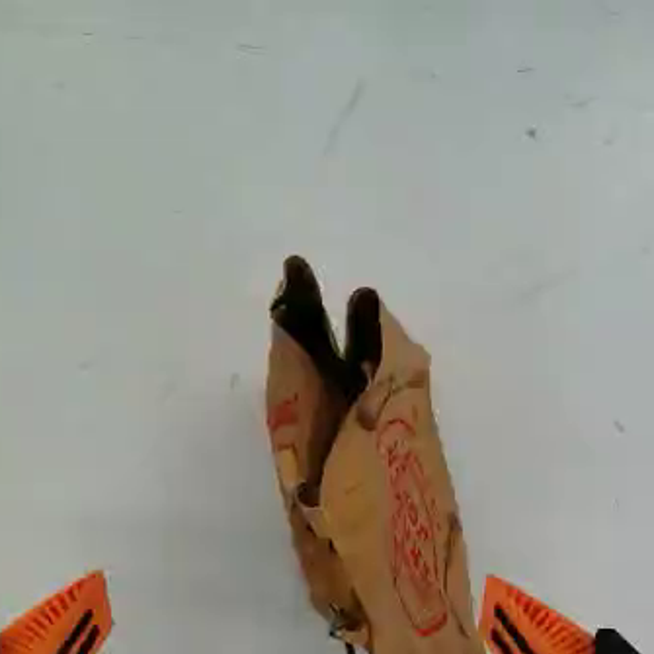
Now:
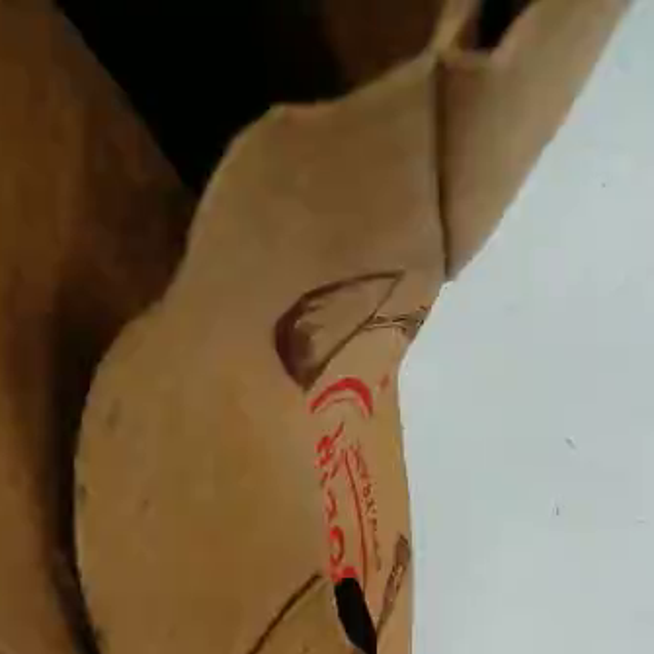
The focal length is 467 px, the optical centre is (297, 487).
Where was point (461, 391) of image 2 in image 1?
[489, 389]
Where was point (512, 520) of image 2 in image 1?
[568, 520]
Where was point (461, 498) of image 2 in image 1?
[507, 505]
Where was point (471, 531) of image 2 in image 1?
[523, 539]
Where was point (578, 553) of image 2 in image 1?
[648, 546]
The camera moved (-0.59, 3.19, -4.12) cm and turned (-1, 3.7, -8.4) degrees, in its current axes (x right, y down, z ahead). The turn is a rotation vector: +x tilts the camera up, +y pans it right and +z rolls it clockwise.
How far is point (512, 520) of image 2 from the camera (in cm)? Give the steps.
In image 1: (568, 520)
Lens distortion: small
With the camera's turn undone = (568, 520) rotated by (1, -3.7, 8.4) degrees = (522, 547)
Parallax in y = 547 - 520 = 27 px
Pixels from centre = 547 - 487 = 60 px
Depth = (focal length * move down - pixels from centre * move ahead) / parallax = (467 * 3.19 - 60 * (-4.12)) / 27 = (1489.73 - (-247.2)) / 27 = 1736.93 / 27 = 64.3 cm
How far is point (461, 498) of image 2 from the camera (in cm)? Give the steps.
In image 1: (507, 505)
Lens distortion: small
With the camera's turn undone = (507, 505) rotated by (1, -3.7, 8.4) degrees = (468, 524)
Parallax in y = 524 - 498 = 26 px
Pixels from centre = 524 - 487 = 37 px
Depth = (focal length * move down - pixels from centre * move ahead) / parallax = (467 * 3.19 - 37 * (-4.12)) / 26 = (1489.73 - (-152.44)) / 26 = 1642.17 / 26 = 63.2 cm
